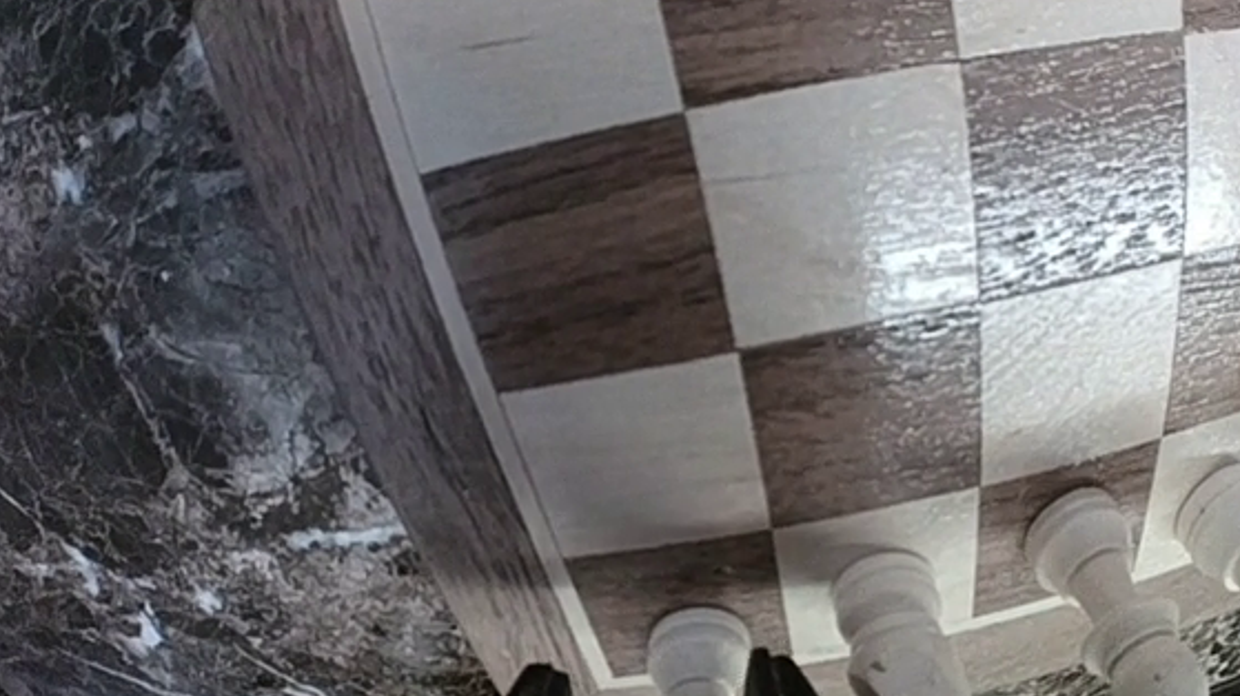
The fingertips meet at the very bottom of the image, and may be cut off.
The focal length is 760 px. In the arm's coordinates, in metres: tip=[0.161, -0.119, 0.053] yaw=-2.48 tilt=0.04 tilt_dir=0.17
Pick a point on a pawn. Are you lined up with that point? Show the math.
Pawn: pixel (699, 688)
Going straight down, the gripper lands at: (660, 691)
Gap right in the picture ≈ 0.006 m
Gap up in the picture ≈ -0.004 m
Picture right, in the arm's axes = (cos(yaw), sin(yaw)) = (cos(-2.48), sin(-2.48)) = (-0.789, -0.614)
Picture up, in the arm's axes = (-sin(yaw), cos(yaw)) = (0.614, -0.789)
Move = gap right × picture right + gap up × picture up = 0.006 × (-0.789, -0.614) + (-0.004) × (0.614, -0.789) = (-0.007, -0.001) m
Target = tip + move = (0.161, -0.119) + (-0.007, -0.001) = (0.154, -0.120) m
Length of the move = √((-0.007)² + (-0.001)²) = 0.007 m
Lined up (within 0.02 m)? 0.007 < 0.02, so yes
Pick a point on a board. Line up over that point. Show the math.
Board: pixel (817, 209)
Going straight down, the gripper lands at: (660, 691)
Gap right in the picture ≈ 0.018 m
Gap up in the picture ≈ 0.061 m
Picture right, in the arm's axes = (cos(yaw), sin(yaw)) = (cos(-2.48), sin(-2.48)) = (-0.789, -0.614)
Picture up, in the arm's axes = (-sin(yaw), cos(yaw)) = (0.614, -0.789)
Move = gap right × picture right + gap up × picture up = 0.018 × (-0.789, -0.614) + 0.061 × (0.614, -0.789) = (0.023, -0.059) m
Target = tip + move = (0.161, -0.119) + (0.023, -0.059) = (0.184, -0.178) m
Length of the move = √(0.023² + (-0.059)²) = 0.063 m
Lined up before moving (within 0.02 m)? 0.063 ≥ 0.02, so no
